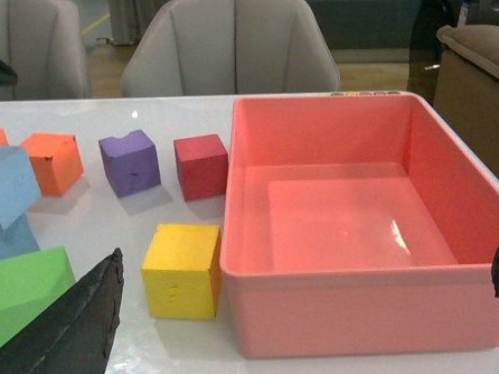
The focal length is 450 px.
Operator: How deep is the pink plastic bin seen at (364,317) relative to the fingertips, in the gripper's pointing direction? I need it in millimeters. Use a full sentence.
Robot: Along the gripper's pointing direction, the pink plastic bin seen at (364,317) lies ahead of the fingertips by 159 mm.
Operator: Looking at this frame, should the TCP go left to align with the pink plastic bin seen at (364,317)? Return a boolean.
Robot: false
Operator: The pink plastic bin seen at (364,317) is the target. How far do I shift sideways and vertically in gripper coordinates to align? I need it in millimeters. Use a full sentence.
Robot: The sideways and vertical offset from the gripper's axis to the pink plastic bin seen at (364,317) is 77 mm to the right and 206 mm down.
